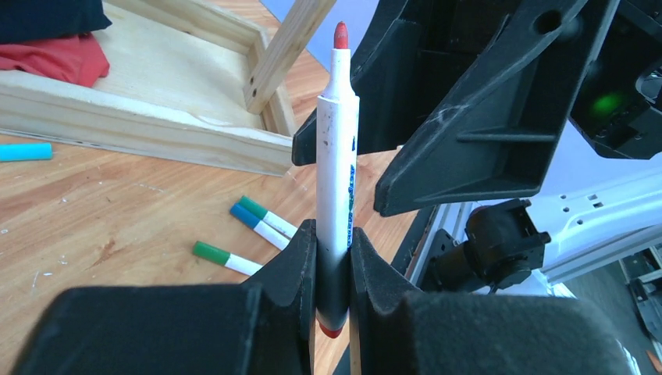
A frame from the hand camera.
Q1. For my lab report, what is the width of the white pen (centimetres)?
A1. The white pen: about 1.2 cm.

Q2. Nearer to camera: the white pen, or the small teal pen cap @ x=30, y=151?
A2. Looks like the white pen.

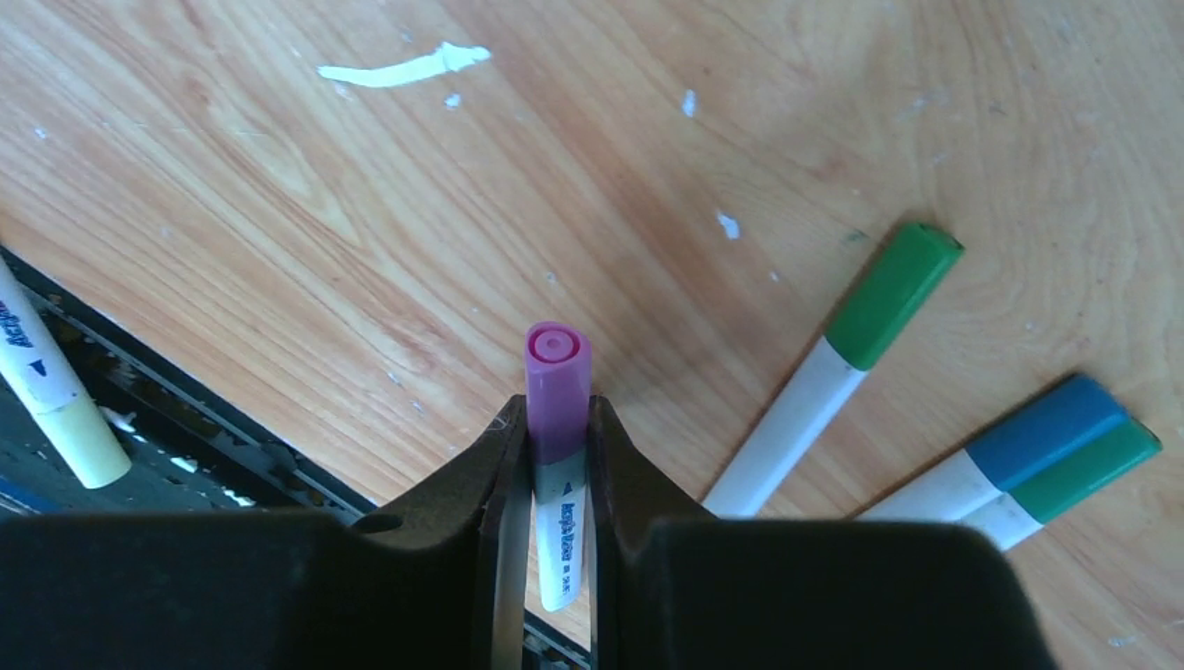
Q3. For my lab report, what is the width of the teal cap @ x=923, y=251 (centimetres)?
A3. The teal cap @ x=923, y=251: about 1.2 cm.

